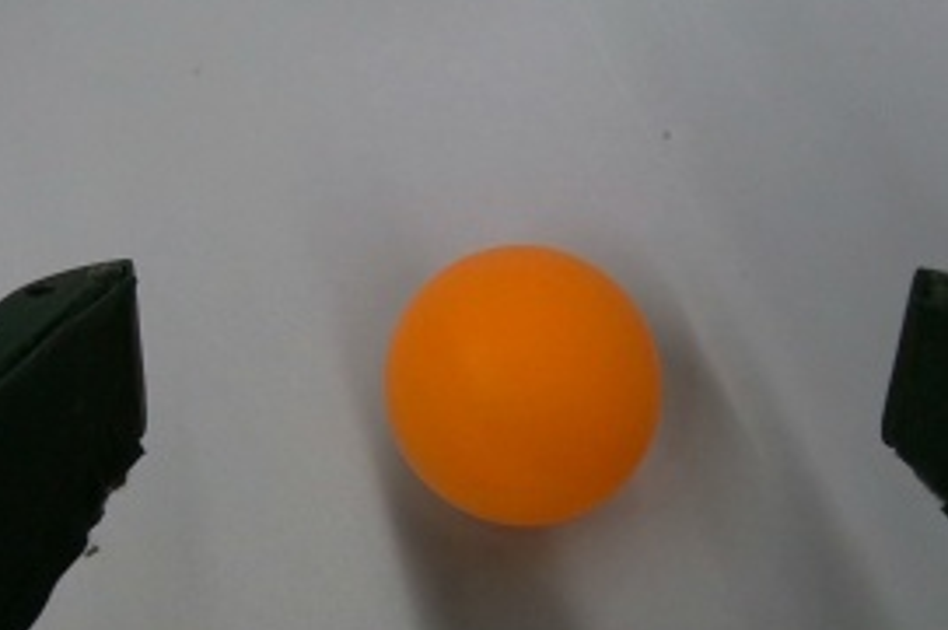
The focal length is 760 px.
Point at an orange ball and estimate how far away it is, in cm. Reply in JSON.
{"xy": [522, 383], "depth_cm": 9.7}
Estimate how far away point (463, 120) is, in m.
0.155
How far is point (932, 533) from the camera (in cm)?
11.1
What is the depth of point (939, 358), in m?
0.074
